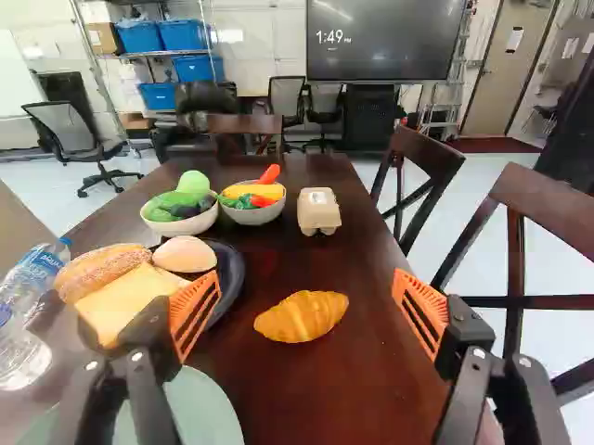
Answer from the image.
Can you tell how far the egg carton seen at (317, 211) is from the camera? I'd say 47.6 centimetres.
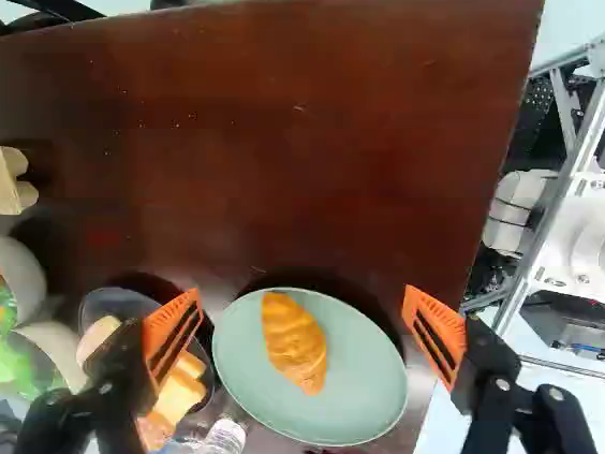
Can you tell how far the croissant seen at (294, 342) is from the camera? I'd say 26.7 centimetres.
